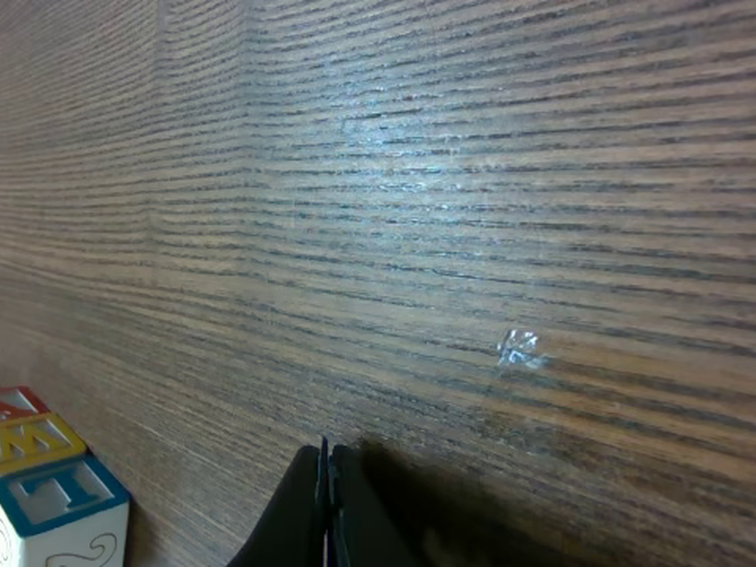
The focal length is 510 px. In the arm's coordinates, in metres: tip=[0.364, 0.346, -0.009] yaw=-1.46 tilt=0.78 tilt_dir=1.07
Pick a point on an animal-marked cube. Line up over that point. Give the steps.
Animal-marked cube: pixel (55, 504)
Spot straight below the gripper: (344, 462)
Gap right in the image ≈ -0.091 m
Gap up in the image ≈ -0.030 m
Image right, in the arm's axes = (cos(yaw), sin(yaw)) = (cos(-1.46), sin(-1.46)) = (0.111, -0.994)
Image up, in the arm's axes = (-sin(yaw), cos(yaw)) = (0.994, 0.111)
Move = gap right · image right + gap up · image up = -0.091 · (0.111, -0.994) + (-0.030) · (0.994, 0.111) = (-0.040, 0.087) m
New position = tip + move = (0.364, 0.346) + (-0.040, 0.087) = (0.324, 0.433) m
Distance to move = √((-0.040)² + 0.087²) = 0.096 m
Lined up to begin with (within 0.02 m)? 0.096 ≥ 0.02, so no
